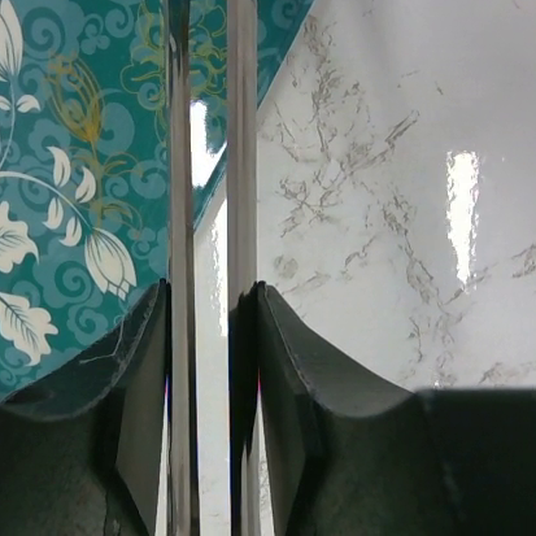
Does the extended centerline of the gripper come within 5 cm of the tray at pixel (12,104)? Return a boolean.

False

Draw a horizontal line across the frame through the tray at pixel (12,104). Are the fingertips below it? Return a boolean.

True

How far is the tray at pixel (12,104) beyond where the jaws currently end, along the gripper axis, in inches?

6.2

